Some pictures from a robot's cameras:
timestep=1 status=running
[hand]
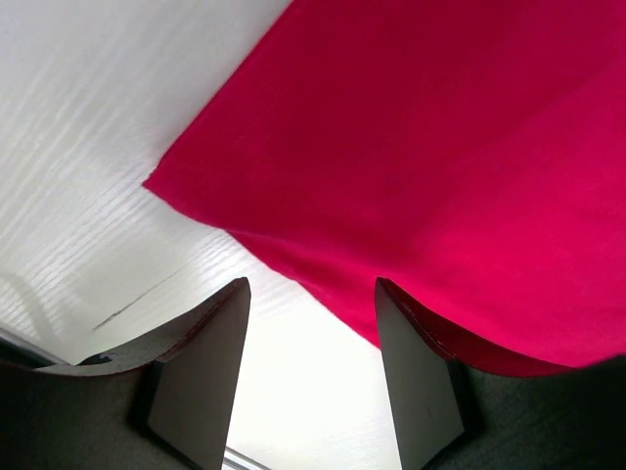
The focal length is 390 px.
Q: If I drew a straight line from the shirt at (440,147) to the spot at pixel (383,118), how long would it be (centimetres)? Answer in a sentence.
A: distance from the shirt at (440,147) to the spot at pixel (383,118) is roughly 2.3 cm
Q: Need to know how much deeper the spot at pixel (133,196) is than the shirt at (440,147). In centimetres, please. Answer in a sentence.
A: In this image, the spot at pixel (133,196) is behind the shirt at (440,147) by roughly 2.1 cm.
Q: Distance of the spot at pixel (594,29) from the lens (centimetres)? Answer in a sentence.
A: Along the camera's viewing axis, the spot at pixel (594,29) is 10.9 cm out.
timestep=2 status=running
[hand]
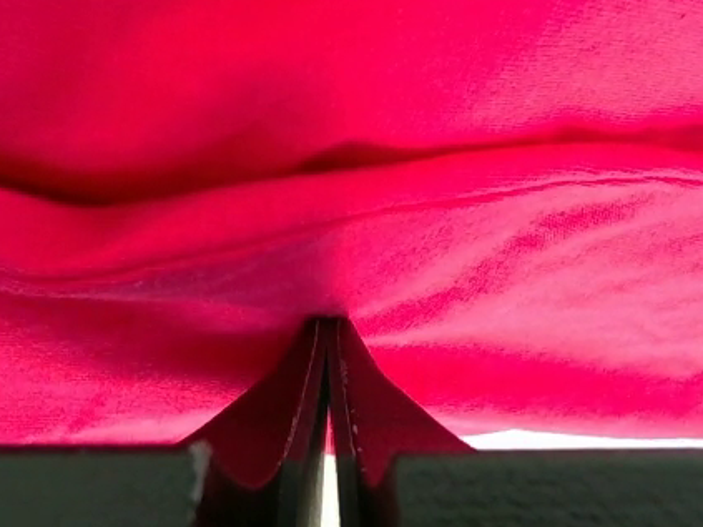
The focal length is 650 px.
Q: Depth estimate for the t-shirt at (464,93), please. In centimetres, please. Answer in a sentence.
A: From where the picture was taken, the t-shirt at (464,93) is about 11.5 cm away.
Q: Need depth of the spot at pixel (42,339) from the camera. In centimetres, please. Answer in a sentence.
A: The distance from the camera to the spot at pixel (42,339) is 13.5 cm.
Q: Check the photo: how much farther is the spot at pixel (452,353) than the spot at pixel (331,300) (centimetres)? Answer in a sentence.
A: The depth of the spot at pixel (452,353) minus the depth of the spot at pixel (331,300) comes out to 2.7 cm.
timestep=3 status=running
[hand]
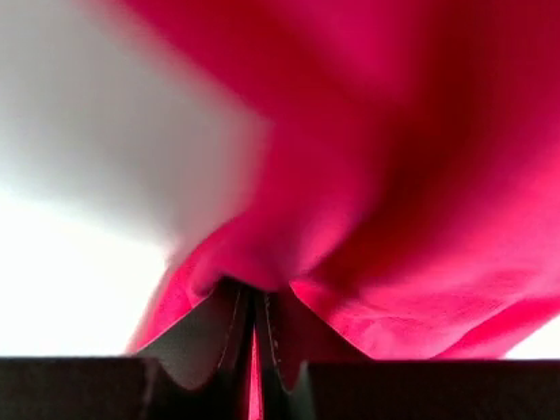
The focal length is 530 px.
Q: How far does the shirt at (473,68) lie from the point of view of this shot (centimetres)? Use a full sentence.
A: The camera's distance to the shirt at (473,68) comes out to 11.0 cm.
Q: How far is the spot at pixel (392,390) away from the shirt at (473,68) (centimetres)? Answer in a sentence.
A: A straight line from the spot at pixel (392,390) to the shirt at (473,68) would be 9.3 cm long.
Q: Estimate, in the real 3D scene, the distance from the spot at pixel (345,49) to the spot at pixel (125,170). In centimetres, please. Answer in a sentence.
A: The 3D distance between the spot at pixel (345,49) and the spot at pixel (125,170) comes to 5.2 cm.
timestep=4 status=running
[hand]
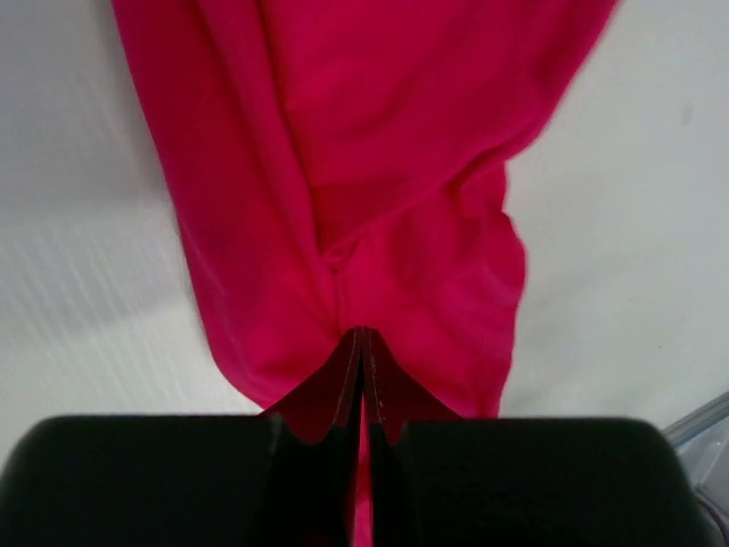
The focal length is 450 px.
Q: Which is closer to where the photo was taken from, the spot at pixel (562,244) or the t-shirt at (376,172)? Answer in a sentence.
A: In the depth comparison of the spot at pixel (562,244) and the t-shirt at (376,172), the closer one is the t-shirt at (376,172).
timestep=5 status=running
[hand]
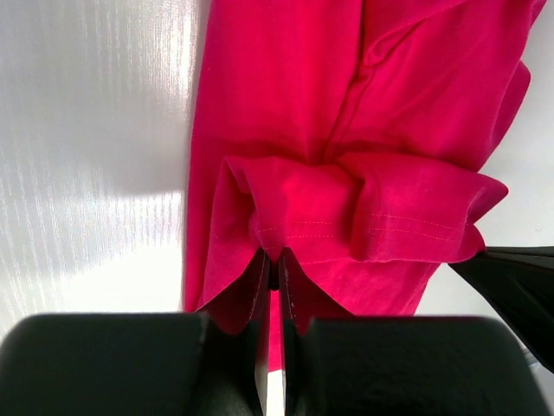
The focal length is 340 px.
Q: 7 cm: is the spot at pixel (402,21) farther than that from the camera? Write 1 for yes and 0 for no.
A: 1
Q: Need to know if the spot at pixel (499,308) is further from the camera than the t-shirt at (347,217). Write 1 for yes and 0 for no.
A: 1
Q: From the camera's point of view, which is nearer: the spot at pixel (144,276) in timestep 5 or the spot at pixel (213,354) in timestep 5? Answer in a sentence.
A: Of the spot at pixel (144,276) in timestep 5 and the spot at pixel (213,354) in timestep 5, nearest the camera position is the spot at pixel (213,354) in timestep 5.
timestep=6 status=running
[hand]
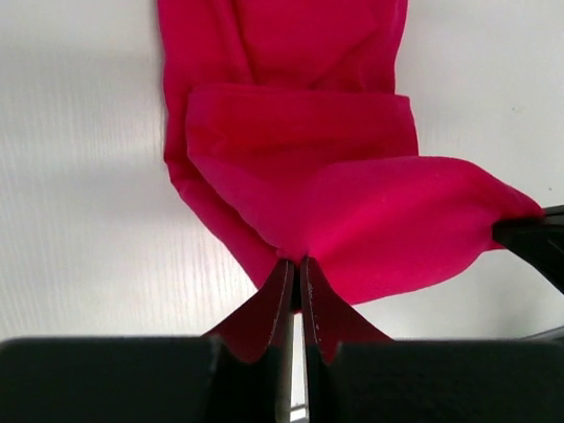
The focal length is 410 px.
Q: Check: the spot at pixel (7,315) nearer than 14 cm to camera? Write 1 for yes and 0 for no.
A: 0
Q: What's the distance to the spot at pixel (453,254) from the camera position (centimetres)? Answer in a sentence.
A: The camera is separated from the spot at pixel (453,254) by 20.9 cm.
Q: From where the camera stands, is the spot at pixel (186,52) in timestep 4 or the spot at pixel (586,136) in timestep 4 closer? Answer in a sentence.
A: Of the two, the spot at pixel (186,52) in timestep 4 and the spot at pixel (586,136) in timestep 4, the one nearest the camera is the spot at pixel (186,52) in timestep 4.
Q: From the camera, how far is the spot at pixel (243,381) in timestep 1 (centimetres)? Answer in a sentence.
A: Looking through the camera, the spot at pixel (243,381) in timestep 1 is about 23.6 cm away.
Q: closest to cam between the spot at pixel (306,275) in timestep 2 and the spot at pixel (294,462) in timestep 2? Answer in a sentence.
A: Out of the spot at pixel (306,275) in timestep 2 and the spot at pixel (294,462) in timestep 2, closest to the camera is the spot at pixel (294,462) in timestep 2.
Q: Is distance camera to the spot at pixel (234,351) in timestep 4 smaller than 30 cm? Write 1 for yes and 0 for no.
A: 1
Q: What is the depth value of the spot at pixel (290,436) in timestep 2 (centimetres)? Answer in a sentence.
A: The depth of the spot at pixel (290,436) in timestep 2 is 8.2 cm.
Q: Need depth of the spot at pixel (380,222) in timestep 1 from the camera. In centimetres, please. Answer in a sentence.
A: Judging by eye, the spot at pixel (380,222) in timestep 1 is 15.5 cm from the camera.
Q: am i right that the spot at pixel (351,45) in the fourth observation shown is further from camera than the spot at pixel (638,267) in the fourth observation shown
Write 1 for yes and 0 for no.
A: 0
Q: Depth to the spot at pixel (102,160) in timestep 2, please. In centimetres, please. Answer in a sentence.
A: From the lens, the spot at pixel (102,160) in timestep 2 is about 11.4 cm away.
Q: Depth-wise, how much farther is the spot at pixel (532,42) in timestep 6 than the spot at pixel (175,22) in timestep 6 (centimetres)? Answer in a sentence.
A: From the viewpoint, the spot at pixel (532,42) in timestep 6 is farther than the spot at pixel (175,22) in timestep 6 by approximately 12.0 cm.
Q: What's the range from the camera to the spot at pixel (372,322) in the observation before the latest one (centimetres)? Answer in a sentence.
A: The spot at pixel (372,322) in the observation before the latest one appears at a camera distance of 3.3 cm.
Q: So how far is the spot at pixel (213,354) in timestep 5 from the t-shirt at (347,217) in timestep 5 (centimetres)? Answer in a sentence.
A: The real-world distance between the spot at pixel (213,354) in timestep 5 and the t-shirt at (347,217) in timestep 5 is approximately 13.4 cm.
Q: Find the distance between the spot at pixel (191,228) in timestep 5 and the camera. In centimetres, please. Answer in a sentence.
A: In camera coordinates, the spot at pixel (191,228) in timestep 5 has a depth of 16.5 cm.
